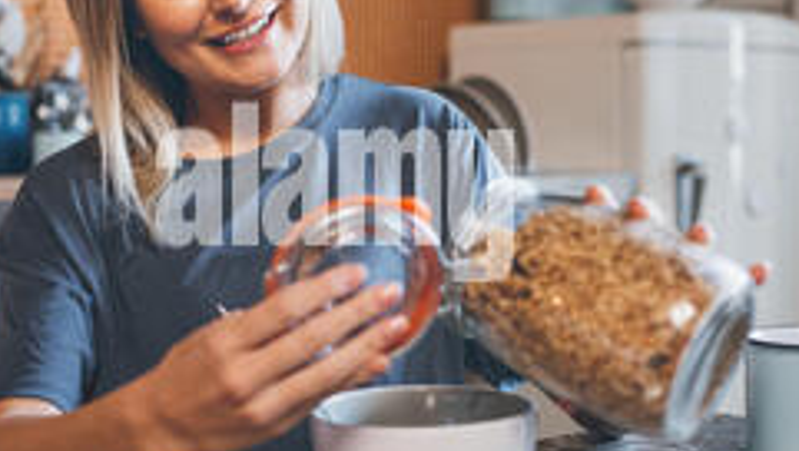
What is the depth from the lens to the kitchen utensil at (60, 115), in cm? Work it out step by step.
Edge pixels: (57, 77), (57, 153)
Physical size across the line of sight ≈ 13.5 cm
Apparent size = 153 - 77 = 76 px
Focal length ≈ 1330 px
Depth = focal length * physical size / apparent size = 1330 * 13.5 / 76 = 236.2 cm
